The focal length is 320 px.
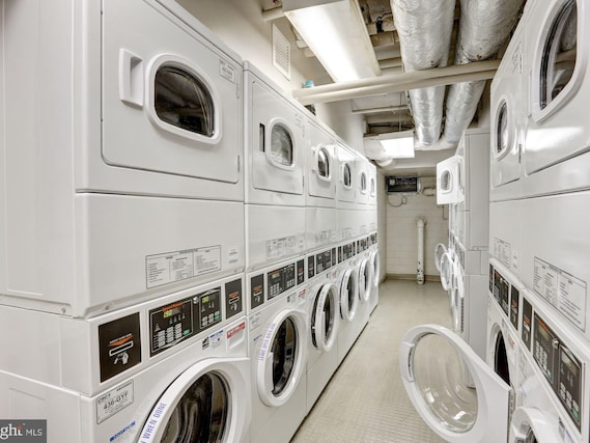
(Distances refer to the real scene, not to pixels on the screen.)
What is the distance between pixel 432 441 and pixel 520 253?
4.92 feet

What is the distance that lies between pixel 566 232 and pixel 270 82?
1351 mm

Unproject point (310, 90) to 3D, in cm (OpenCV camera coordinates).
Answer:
(13, -106, 256)

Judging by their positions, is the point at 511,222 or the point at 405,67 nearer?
the point at 511,222

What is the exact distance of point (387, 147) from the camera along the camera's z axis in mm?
4088

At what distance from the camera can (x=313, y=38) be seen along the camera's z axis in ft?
6.11

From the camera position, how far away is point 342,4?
163cm

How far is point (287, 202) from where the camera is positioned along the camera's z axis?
1788mm

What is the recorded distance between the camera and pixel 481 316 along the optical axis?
2.38 meters

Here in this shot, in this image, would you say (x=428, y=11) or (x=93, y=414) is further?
(x=428, y=11)

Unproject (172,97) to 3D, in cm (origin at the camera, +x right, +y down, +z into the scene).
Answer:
(-40, -41, 106)

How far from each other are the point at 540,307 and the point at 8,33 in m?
1.72

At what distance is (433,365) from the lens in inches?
111

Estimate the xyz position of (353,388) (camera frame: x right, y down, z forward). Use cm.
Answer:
(48, 138, 259)

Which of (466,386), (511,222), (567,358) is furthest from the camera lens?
(466,386)

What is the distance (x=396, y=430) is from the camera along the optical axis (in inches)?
81.5

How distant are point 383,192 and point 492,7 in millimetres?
5052

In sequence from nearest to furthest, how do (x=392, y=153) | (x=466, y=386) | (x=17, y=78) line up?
(x=17, y=78) < (x=466, y=386) < (x=392, y=153)

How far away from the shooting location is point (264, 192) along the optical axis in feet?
5.08

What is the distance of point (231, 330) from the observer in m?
1.33

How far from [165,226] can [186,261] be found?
152 millimetres

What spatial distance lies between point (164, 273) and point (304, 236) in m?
1.13

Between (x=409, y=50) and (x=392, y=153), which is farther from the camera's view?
(x=392, y=153)
